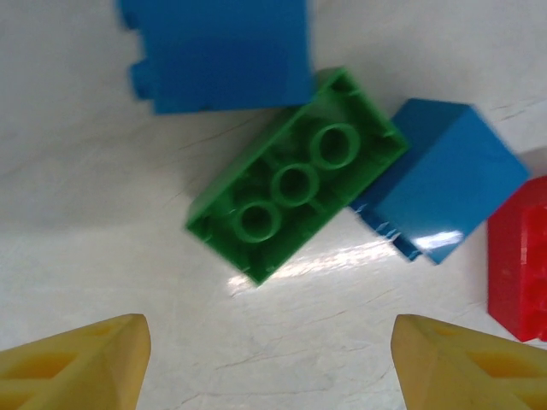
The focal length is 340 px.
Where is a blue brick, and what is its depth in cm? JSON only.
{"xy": [456, 174], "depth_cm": 9.4}
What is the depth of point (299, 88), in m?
0.08
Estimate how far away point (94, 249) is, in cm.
12.1
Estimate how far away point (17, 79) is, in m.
0.10
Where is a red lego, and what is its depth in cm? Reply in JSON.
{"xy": [517, 228], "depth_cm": 12.5}
